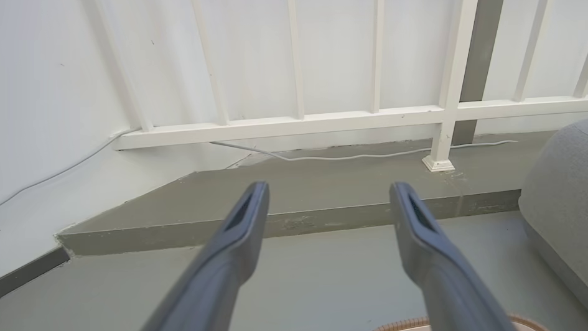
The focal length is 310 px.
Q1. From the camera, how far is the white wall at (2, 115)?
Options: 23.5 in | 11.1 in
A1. 23.5 in

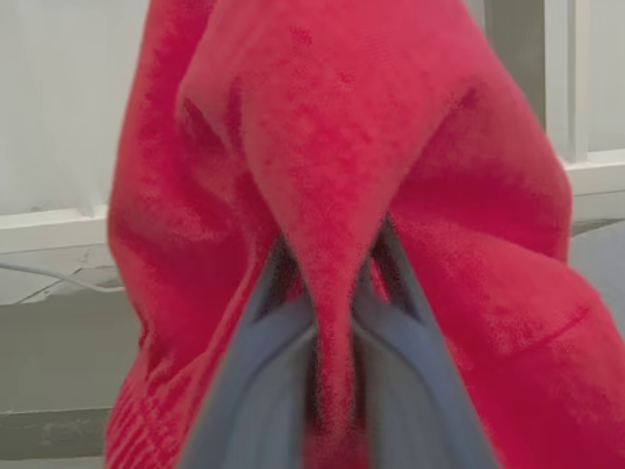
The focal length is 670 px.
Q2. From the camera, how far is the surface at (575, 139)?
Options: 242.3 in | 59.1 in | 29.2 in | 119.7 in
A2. 29.2 in

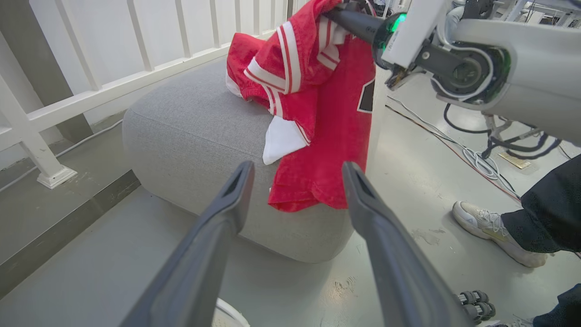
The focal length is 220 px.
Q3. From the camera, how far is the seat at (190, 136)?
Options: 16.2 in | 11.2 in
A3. 16.2 in

